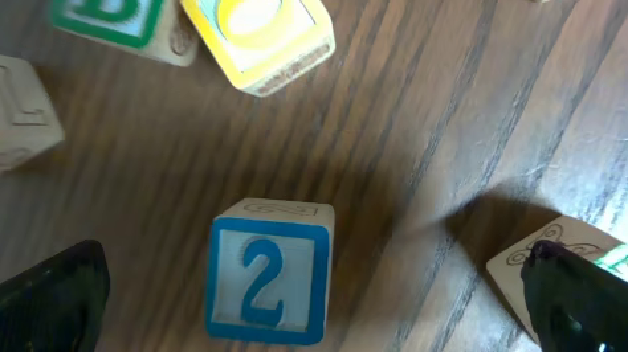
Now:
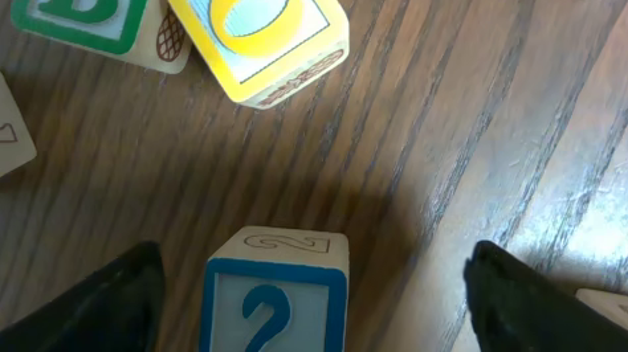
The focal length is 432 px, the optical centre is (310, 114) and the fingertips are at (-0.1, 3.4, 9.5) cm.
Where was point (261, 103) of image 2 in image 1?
[259, 91]
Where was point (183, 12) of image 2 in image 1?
[194, 13]
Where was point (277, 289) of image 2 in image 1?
[272, 243]
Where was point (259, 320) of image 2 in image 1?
[257, 269]
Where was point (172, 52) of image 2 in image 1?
[183, 47]
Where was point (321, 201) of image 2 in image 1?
[311, 177]
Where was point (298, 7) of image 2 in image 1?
[290, 9]
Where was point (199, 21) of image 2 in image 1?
[207, 21]
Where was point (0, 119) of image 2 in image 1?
[34, 105]
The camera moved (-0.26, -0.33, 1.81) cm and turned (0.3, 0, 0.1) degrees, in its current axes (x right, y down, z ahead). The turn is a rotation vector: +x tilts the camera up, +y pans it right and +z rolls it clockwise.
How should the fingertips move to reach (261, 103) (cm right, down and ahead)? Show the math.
In image 1: (259, 91)
Lens distortion: small
Corrected for the turn = (259, 91) rotated by (-0.3, 0, -0.1) degrees = (259, 93)
Disparity in y = 93 - 103 = -10 px
Pixels from centre = 93 - 114 = -21 px
Depth = (focal length * move down - pixels from centre * move ahead) / disparity = (432 * (-0.33) - (-21) * 1.81) / (-10) = (-142.56 - (-38.01)) / (-10) = -104.55 / (-10) = 10.5 cm
Right of the camera = (x - centre x) * depth / focal length = (261 - 310) * 10.5 / 432 = -1.2 cm
Down from the camera = (y - centre y) * depth / focal length = (103 - 114) * 10.5 / 432 = -0.3 cm
Offset = (right, down, depth) - fingertips = (-1.2, -0.3, 10.5) - (-0.1, 3.4, 9.5) = (-1.1, -3.7, 1.0) cm
Is that point where the fingertips would close? no
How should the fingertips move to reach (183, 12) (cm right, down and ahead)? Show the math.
In image 1: (194, 13)
Lens distortion: small
Corrected for the turn = (194, 13) rotated by (-0.3, 0, -0.1) degrees = (194, 16)
Disparity in x = 194 - 183 = 11 px
Pixels from centre = 194 - 310 = -116 px
Depth = (focal length * move right - pixels from centre * move ahead) / disparity = (432 * (-0.26) - (-116) * 1.81) / 11 = (-112.32 - (-209.96)) / 11 = 97.64 / 11 = 8.9 cm
Right of the camera = (x - centre x) * depth / focal length = (183 - 310) * 8.9 / 432 = -2.6 cm
Down from the camera = (y - centre y) * depth / focal length = (12 - 114) * 8.9 / 432 = -2.1 cm
Offset = (right, down, depth) - fingertips = (-2.6, -2.1, 8.9) - (-0.1, 3.4, 9.5) = (-2.5, -5.5, -0.6) cm
Is that point where the fingertips would close? no
